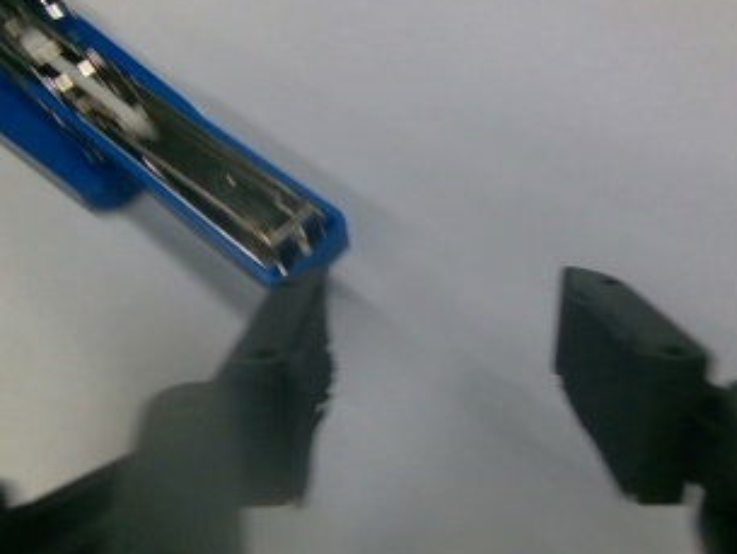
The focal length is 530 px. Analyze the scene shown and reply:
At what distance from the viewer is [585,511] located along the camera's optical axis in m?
0.12

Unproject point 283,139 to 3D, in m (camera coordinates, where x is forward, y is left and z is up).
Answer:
(0.184, 0.029, 0.048)

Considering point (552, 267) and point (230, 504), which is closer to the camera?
point (230, 504)

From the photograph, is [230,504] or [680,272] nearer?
[230,504]

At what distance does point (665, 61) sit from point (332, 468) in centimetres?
18.2

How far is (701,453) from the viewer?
68 millimetres

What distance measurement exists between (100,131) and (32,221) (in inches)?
1.92

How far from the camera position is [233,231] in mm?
127

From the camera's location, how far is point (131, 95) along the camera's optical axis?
15.4cm

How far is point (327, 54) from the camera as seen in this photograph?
0.669 feet

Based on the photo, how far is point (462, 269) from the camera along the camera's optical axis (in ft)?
0.50

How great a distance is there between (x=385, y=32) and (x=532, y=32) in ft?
0.19

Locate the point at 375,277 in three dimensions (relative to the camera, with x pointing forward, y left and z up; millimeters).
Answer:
(155, -2, 0)

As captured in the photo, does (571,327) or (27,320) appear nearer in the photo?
(571,327)

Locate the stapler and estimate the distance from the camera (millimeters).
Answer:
(126,131), 148 millimeters

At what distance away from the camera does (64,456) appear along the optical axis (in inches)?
5.48

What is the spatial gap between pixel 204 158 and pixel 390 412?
0.265 feet

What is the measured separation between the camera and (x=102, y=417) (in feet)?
0.47
